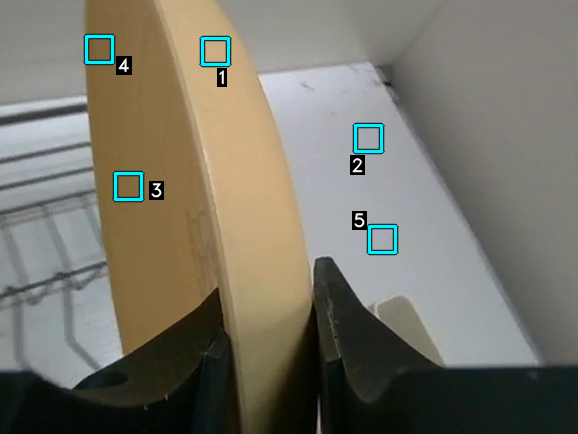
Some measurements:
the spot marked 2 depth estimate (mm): 637
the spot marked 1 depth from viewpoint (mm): 104
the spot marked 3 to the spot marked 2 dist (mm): 425
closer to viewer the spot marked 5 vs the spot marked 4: spot marked 4
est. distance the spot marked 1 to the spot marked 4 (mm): 137
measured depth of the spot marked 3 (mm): 251
